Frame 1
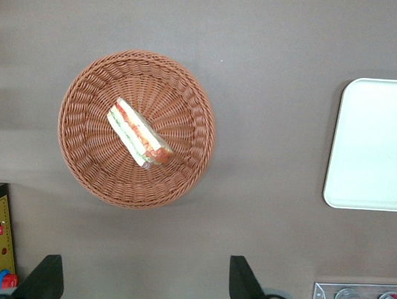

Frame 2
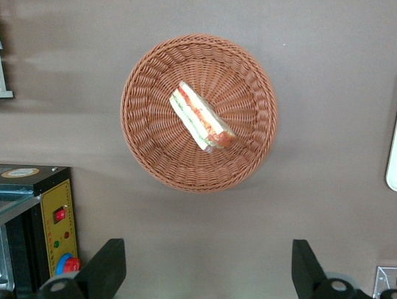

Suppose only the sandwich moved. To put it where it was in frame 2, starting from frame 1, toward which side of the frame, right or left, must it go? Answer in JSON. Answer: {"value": "right"}
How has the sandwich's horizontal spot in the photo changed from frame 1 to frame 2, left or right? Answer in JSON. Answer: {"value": "right"}
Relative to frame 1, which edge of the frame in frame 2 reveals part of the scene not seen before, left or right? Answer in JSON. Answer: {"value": "left"}
